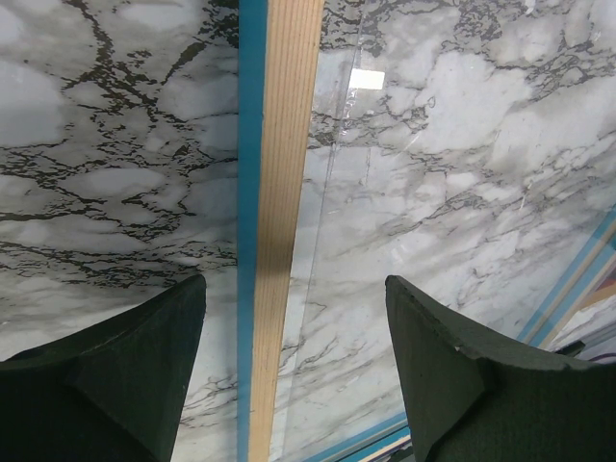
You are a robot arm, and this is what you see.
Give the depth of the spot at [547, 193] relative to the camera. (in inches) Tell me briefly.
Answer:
9.4 inches.
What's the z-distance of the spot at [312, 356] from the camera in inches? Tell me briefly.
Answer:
Somewhere near 9.0 inches.
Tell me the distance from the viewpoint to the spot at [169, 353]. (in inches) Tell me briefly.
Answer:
Somewhere near 4.4 inches.
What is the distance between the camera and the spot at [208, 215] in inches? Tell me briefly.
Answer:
It's about 5.2 inches away.
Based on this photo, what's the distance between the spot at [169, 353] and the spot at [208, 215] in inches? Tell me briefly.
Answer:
Roughly 1.9 inches.
